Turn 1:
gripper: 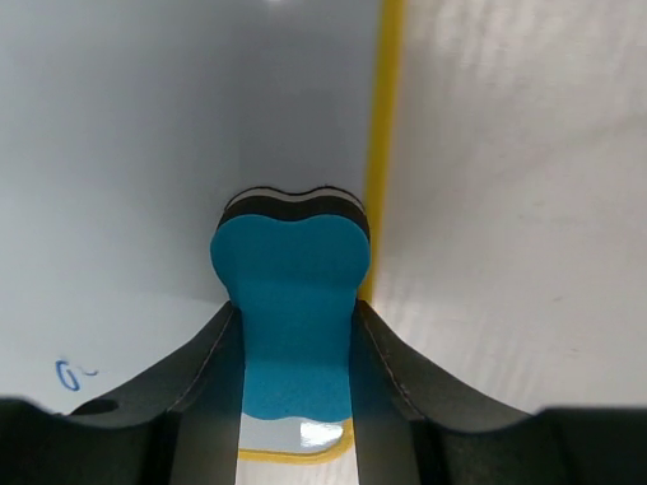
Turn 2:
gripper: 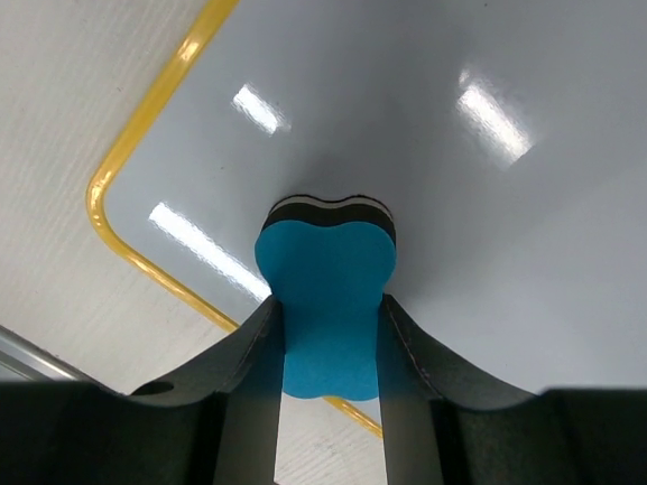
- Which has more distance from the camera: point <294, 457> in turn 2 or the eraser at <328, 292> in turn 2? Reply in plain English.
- Given the eraser at <328, 292> in turn 2 and point <294, 457> in turn 2, the farther one from the lens is point <294, 457> in turn 2.
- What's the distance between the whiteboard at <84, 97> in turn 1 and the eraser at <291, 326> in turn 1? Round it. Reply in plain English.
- The real-world distance between the whiteboard at <84, 97> in turn 1 and the eraser at <291, 326> in turn 1 is approximately 8 cm.
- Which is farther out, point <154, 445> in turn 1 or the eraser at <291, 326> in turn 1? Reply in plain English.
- Between point <154, 445> in turn 1 and the eraser at <291, 326> in turn 1, the more distant from the lens is the eraser at <291, 326> in turn 1.
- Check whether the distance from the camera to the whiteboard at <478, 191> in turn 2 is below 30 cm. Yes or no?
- Yes
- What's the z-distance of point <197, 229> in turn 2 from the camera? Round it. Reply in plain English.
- From the look of it, point <197, 229> in turn 2 is 15 cm from the camera.
